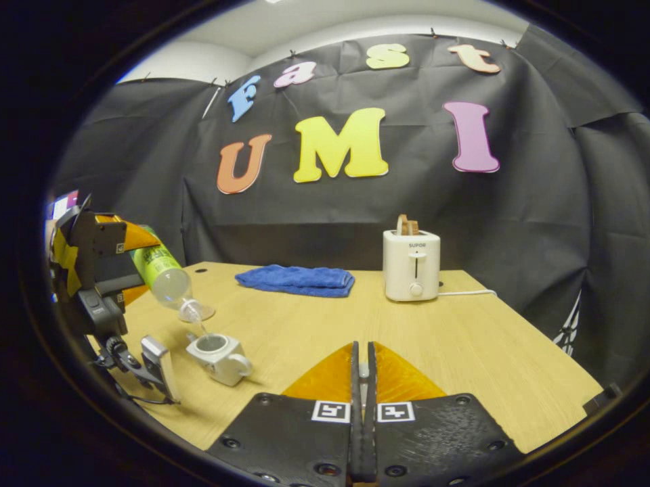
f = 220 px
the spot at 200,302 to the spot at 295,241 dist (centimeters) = 44.0
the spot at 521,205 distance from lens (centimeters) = 46.5
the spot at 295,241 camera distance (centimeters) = 82.0
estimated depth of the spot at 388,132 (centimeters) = 63.3
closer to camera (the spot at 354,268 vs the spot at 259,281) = spot at 259,281
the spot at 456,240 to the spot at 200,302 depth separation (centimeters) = 11.4
